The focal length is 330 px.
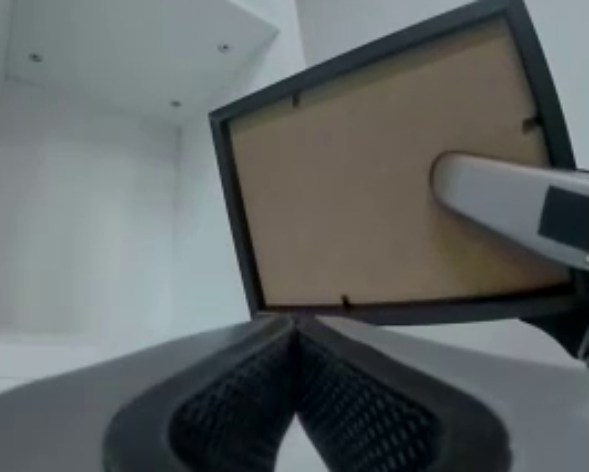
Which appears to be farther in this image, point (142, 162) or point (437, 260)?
point (142, 162)

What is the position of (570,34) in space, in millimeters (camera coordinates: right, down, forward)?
(430, -286, 359)

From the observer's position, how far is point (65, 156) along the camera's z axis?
0.354 m

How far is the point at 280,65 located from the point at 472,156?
235 millimetres

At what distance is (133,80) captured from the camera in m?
0.354

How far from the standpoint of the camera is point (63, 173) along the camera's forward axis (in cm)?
35.1

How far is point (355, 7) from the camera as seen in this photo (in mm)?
693

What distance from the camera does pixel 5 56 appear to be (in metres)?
0.264

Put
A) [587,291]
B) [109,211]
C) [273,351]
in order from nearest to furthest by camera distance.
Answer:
[273,351]
[587,291]
[109,211]

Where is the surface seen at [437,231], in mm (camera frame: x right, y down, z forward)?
(71, 0, 160)

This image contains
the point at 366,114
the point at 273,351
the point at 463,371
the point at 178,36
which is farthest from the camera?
the point at 178,36

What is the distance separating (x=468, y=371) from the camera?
7.6 cm

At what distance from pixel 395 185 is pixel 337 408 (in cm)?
11.1

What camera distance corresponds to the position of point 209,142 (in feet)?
1.293

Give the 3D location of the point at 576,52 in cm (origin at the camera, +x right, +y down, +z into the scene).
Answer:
(42.8, -25.2, 35.6)

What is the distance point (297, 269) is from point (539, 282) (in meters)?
0.133

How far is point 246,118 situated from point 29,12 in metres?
0.266

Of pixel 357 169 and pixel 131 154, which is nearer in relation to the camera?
pixel 357 169

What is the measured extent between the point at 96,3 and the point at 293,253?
0.966ft

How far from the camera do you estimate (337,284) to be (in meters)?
0.198

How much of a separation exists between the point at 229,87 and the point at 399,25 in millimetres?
466

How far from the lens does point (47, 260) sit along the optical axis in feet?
1.082
